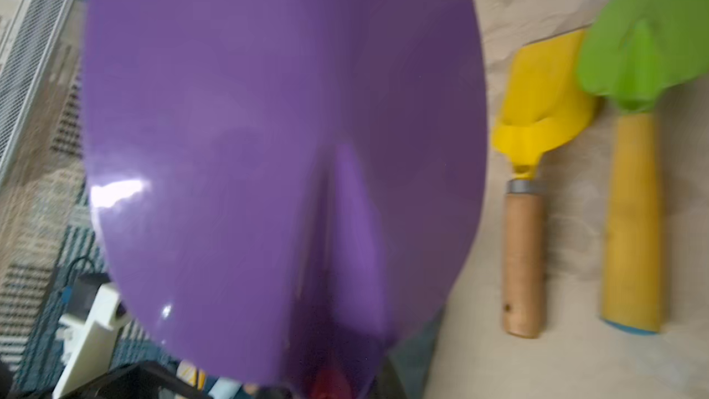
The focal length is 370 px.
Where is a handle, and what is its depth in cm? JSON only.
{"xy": [631, 290], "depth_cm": 18.0}
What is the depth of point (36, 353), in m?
0.651
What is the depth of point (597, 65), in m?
0.224
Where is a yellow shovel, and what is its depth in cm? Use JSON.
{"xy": [546, 110], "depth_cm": 23.7}
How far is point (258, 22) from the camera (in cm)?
5.2
